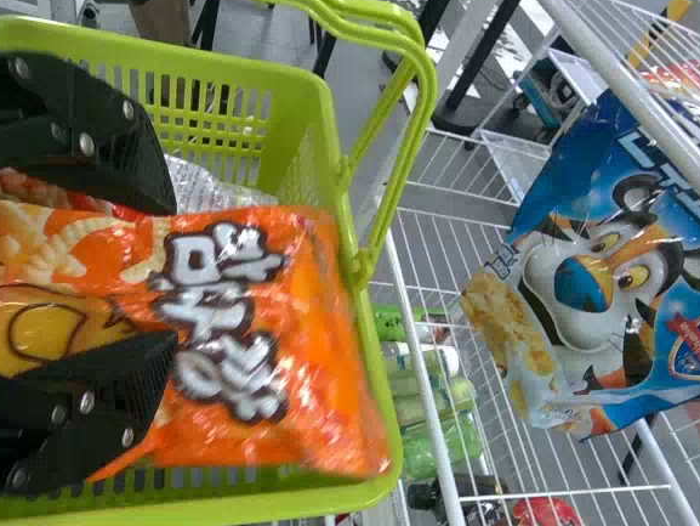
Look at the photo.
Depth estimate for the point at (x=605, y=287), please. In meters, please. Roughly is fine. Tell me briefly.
Looks like 0.39 m.
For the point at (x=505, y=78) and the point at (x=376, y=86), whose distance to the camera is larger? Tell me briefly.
Farther: the point at (x=505, y=78)
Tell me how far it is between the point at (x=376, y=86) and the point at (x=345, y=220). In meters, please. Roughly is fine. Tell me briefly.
Looks like 2.13 m.
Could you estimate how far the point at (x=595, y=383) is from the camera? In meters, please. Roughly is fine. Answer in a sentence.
It's about 0.39 m away.
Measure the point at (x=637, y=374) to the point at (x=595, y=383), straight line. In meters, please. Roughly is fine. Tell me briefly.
Approximately 0.03 m.
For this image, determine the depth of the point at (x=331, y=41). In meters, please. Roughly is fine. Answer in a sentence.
It's 1.33 m away.
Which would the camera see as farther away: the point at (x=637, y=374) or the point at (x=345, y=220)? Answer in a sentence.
The point at (x=637, y=374) lies farther out.
